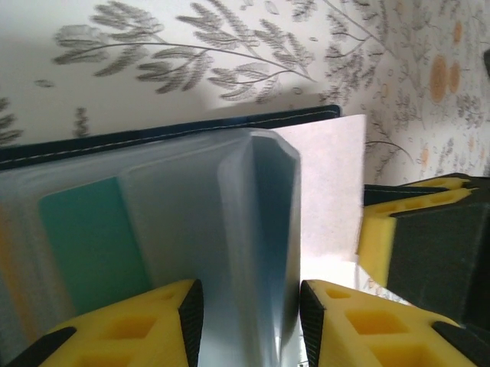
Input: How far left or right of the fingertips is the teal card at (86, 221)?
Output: 4.8 cm to the left to line up with the teal card at (86, 221).
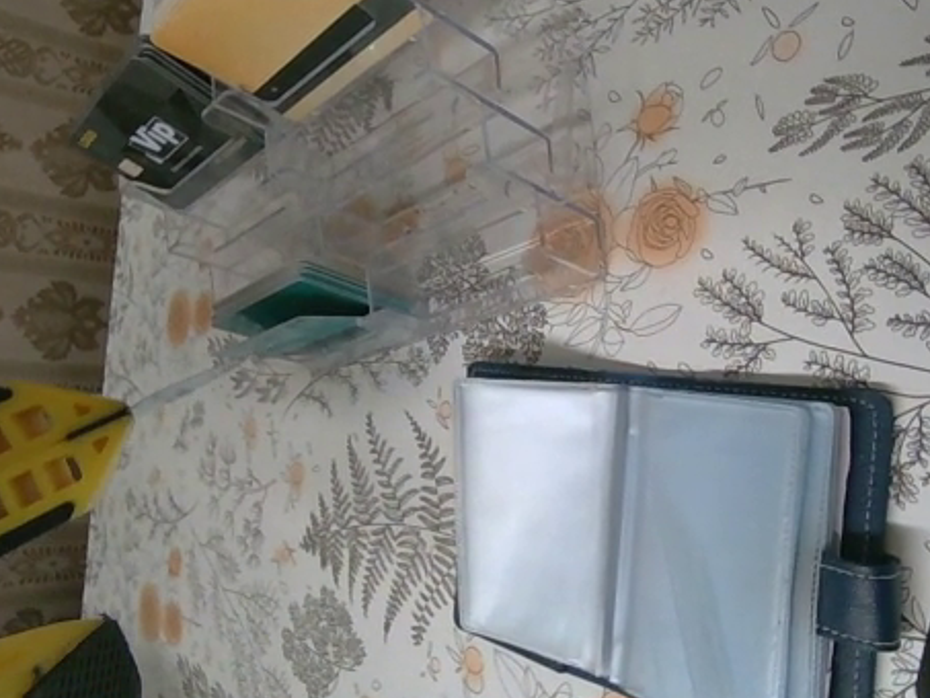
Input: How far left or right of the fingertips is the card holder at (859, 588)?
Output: 8.2 cm to the right to line up with the card holder at (859, 588).
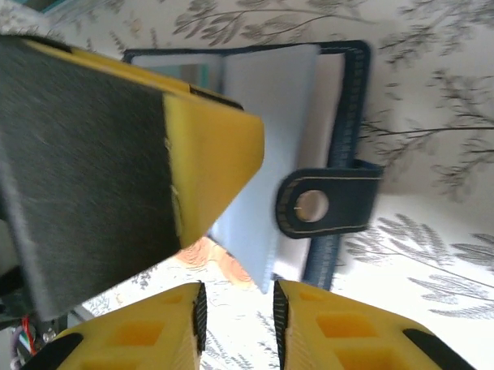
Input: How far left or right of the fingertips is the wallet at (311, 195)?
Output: 2.3 cm to the right to line up with the wallet at (311, 195).
